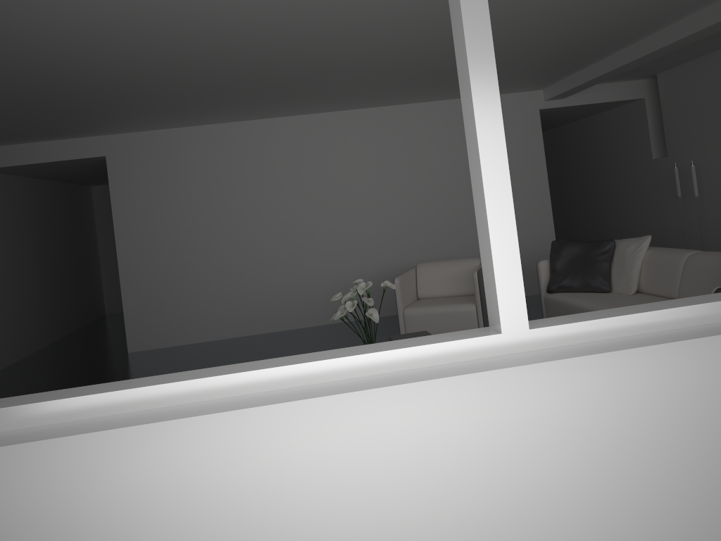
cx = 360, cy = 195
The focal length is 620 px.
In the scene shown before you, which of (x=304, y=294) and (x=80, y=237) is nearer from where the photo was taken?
(x=304, y=294)

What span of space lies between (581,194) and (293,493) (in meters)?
8.78

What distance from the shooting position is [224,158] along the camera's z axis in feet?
23.8

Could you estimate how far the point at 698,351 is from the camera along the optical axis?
2.12m

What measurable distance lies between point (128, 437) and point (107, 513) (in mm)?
235

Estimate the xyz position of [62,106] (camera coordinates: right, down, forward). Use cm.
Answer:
(-258, -77, 536)

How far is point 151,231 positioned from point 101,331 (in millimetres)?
2748

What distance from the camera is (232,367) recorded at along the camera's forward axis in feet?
5.62

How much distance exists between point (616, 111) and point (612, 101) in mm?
809

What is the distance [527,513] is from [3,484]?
5.38ft

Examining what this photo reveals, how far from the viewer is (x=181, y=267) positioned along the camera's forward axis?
23.5 ft

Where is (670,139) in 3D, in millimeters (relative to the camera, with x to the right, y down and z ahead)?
(3717, -682, 7430)

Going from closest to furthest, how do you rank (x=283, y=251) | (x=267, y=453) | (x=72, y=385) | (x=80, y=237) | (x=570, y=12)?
(x=267, y=453) < (x=570, y=12) < (x=72, y=385) < (x=283, y=251) < (x=80, y=237)

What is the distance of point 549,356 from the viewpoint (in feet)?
5.41

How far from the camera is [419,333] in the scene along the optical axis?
474 centimetres

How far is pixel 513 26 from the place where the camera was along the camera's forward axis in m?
4.52

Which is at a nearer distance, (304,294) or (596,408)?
(596,408)

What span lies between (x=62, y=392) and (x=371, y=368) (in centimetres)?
83

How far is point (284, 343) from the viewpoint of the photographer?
21.4 feet

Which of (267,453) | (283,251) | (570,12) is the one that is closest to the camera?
(267,453)

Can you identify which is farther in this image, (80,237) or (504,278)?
(80,237)

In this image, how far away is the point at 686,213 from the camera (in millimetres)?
7302

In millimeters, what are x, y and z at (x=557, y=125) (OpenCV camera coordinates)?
(3222, -1151, 10150)
